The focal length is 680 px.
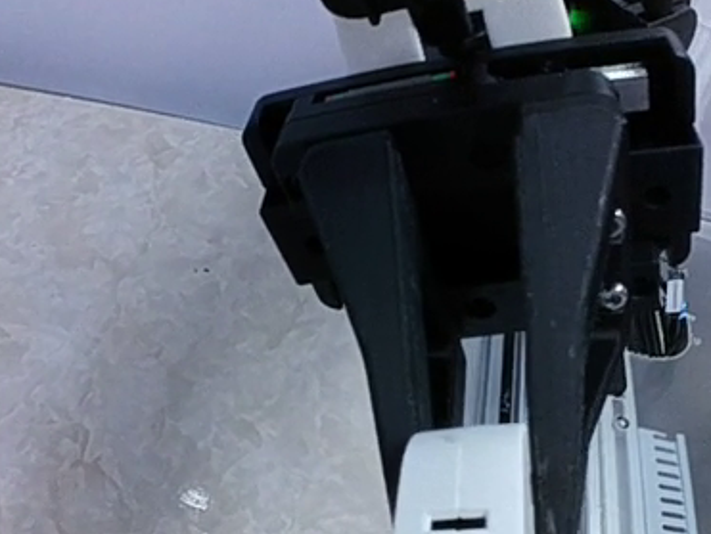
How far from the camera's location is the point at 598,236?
0.342 feet

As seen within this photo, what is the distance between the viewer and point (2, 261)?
1.564ft

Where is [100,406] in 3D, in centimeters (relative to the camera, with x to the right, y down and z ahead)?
(-15.9, 8.5, 39.5)

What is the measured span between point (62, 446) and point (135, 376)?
0.069 m

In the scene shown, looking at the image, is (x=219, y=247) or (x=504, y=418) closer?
(x=504, y=418)

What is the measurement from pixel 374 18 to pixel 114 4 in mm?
689

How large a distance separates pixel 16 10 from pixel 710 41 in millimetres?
740

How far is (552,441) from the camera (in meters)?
0.092

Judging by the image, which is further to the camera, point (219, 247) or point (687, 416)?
point (219, 247)

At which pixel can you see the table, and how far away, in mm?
[29,339], 425 mm

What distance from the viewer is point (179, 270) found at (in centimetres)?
49.9

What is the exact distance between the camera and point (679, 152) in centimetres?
13.1

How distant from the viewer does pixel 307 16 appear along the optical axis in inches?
26.02

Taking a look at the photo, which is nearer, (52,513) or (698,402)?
(52,513)

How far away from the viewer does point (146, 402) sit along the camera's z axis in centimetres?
40.4

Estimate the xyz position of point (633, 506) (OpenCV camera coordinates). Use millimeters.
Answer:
(177, 153, 390)

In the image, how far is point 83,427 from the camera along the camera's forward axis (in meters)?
0.381

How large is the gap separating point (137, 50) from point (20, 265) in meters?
0.343
